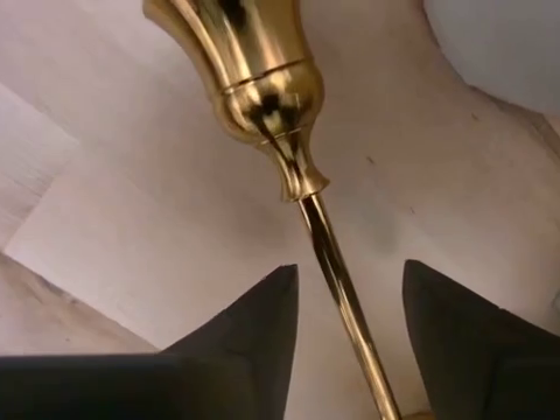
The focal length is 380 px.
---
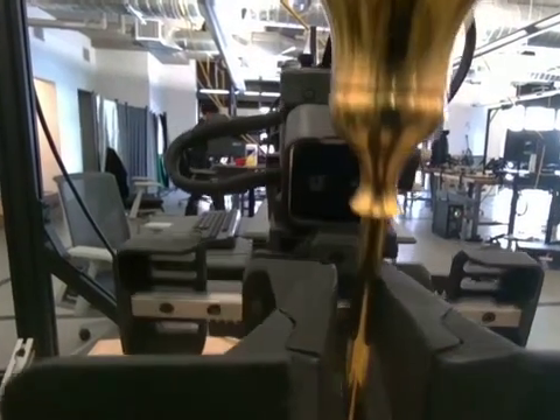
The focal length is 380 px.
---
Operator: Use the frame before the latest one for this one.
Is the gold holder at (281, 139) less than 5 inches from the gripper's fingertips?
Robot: Yes.
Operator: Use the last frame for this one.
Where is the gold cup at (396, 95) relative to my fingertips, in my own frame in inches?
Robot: 0.2 inches to the right / 2.0 inches up / 0.6 inches back.
